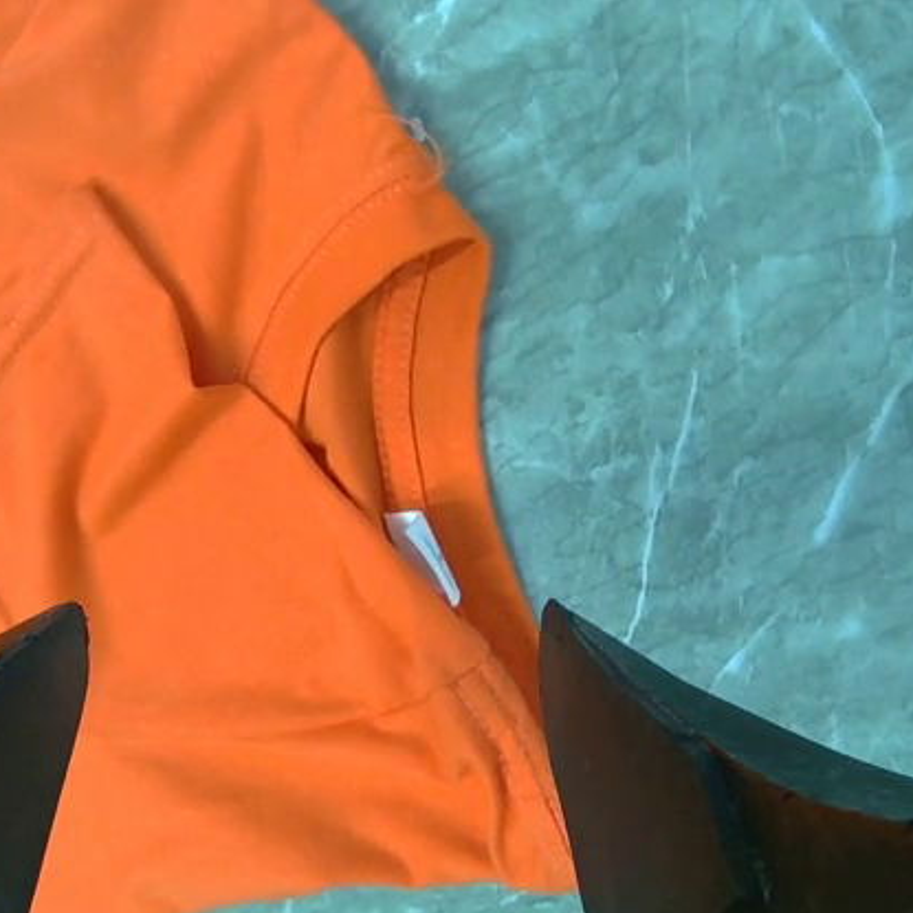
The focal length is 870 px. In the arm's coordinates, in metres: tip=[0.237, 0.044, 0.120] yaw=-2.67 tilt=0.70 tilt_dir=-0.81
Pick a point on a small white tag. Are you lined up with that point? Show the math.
Small white tag: pixel (412, 535)
Spot straight below the gripper: (404, 517)
Error right in the image ≈ 0.003 m
Error up in the image ≈ -0.005 m
Image right, in the arm's axes = (cos(yaw), sin(yaw)) = (cos(-2.67), sin(-2.67)) = (-0.891, -0.454)
Image up, in the arm's axes = (-sin(yaw), cos(yaw)) = (0.454, -0.891)
Move = error right × image right + error up × image up = 0.003 × (-0.891, -0.454) + (-0.005) × (0.454, -0.891) = (-0.005, 0.003) m
Target = tip + move = (0.237, 0.044) + (-0.005, 0.003) = (0.232, 0.047) m
Length of the move = √((-0.005)² + 0.003²) = 0.006 m
Lined up (within 0.02 m)? 0.006 < 0.02, so yes
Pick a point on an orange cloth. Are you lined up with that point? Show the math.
Orange cloth: pixel (25, 304)
Spot straight below the gripper: (404, 517)
Error right in the image ≈ -0.123 m
Error up in the image ≈ 0.059 m
Image right, in the arm's axes = (cos(yaw), sin(yaw)) = (cos(-2.67), sin(-2.67)) = (-0.891, -0.454)
Image up, in the arm's axes = (-sin(yaw), cos(yaw)) = (0.454, -0.891)
Move = error right × image right + error up × image up = -0.123 × (-0.891, -0.454) + 0.059 × (0.454, -0.891) = (0.136, 0.003) m
Target = tip + move = (0.237, 0.044) + (0.136, 0.003) = (0.373, 0.047) m
Length of the move = √(0.136² + 0.003²) = 0.136 m
Lined up (within 0.02 m)? 0.136 ≥ 0.02, so no
